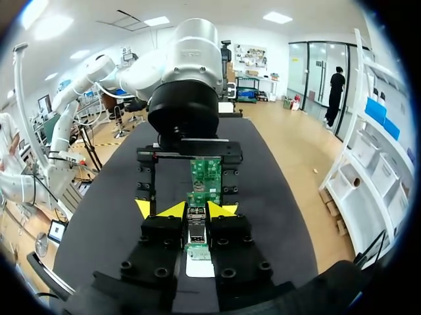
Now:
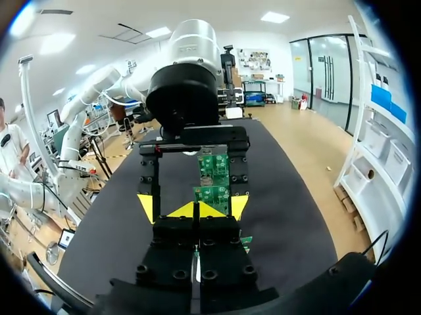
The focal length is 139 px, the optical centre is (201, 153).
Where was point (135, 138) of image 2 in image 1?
[124, 127]
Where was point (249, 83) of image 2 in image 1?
[243, 78]
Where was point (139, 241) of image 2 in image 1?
[132, 238]
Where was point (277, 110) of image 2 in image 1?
[269, 108]
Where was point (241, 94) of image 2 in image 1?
[234, 89]
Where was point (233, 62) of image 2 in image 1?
[230, 57]
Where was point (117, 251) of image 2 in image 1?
[111, 246]
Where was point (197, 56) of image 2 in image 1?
[200, 64]
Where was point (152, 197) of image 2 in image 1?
[150, 203]
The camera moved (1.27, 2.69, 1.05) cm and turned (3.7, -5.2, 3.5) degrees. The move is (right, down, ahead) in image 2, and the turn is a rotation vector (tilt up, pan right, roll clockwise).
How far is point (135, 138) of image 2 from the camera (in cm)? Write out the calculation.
Same point in image 1: (124, 127)
Lens distortion: too large to triangulate
Depth by eye ~ 292.4 cm
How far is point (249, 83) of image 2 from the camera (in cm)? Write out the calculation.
Same point in image 1: (243, 78)
Lens distortion: too large to triangulate
Depth by eye ~ 351.1 cm
